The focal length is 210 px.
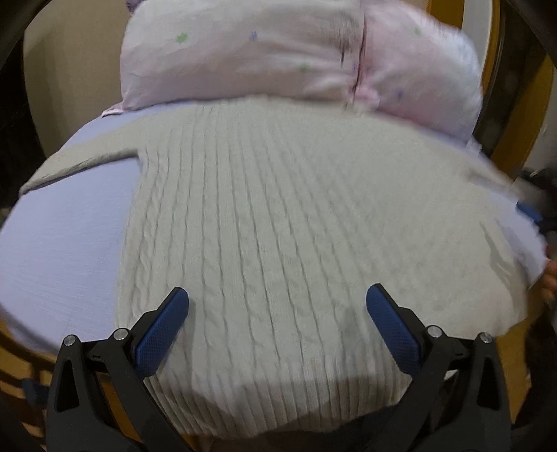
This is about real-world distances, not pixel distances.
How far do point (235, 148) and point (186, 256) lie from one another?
143 millimetres

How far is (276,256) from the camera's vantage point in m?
0.14

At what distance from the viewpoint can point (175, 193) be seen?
0.17 m

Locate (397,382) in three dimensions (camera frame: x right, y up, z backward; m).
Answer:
(0.070, -0.088, -0.085)

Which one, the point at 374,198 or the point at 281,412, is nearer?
the point at 281,412

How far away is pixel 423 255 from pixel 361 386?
0.390 feet

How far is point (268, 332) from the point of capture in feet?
0.35

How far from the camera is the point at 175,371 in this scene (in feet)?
0.28

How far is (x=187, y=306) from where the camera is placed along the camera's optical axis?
0.10m

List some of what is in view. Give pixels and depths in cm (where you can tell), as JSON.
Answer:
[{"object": "lavender bedsheet", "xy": [62, 250]}, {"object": "cable-knit sweater", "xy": [278, 226]}, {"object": "pink pillows", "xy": [243, 52], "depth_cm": 27.3}]

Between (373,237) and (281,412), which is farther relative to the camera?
(373,237)

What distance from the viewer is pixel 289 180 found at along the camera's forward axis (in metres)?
0.19

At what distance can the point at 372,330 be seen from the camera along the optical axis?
108mm

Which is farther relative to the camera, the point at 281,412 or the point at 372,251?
the point at 372,251

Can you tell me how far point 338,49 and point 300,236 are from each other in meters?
0.40

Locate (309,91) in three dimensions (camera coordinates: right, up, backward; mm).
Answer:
(64, 265, -347)

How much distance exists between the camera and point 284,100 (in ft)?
1.16

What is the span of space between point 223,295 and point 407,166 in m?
0.28
